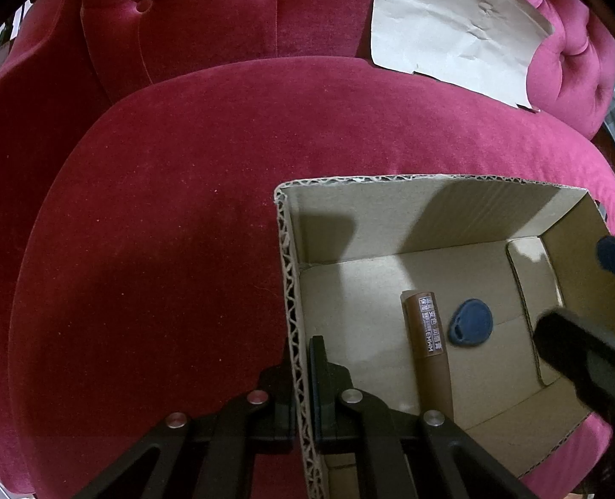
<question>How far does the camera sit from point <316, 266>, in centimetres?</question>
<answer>14.3 centimetres or so.</answer>
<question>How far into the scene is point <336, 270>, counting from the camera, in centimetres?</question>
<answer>Depth: 14.1 centimetres.</answer>
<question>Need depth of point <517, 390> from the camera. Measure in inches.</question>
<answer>I'd estimate 4.2 inches.</answer>
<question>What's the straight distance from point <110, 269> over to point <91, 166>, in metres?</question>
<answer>I get 0.141 metres.</answer>
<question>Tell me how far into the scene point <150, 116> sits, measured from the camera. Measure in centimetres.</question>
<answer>22.0 centimetres.</answer>
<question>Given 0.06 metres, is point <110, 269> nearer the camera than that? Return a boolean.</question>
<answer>False</answer>
